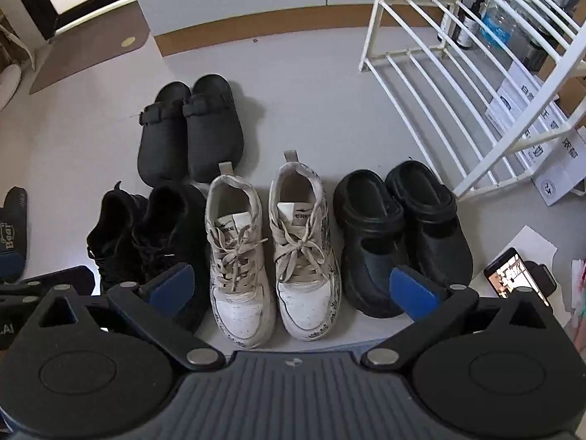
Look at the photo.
Going sideways from the right border of the picture to the white sneaker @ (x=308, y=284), would the path cross the black shoe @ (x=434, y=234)'s horizontal position?
=> yes
If the white sneaker is struck on the side facing away from the black shoe, which way does it get knocked from the camera's view, right or left?
=> right
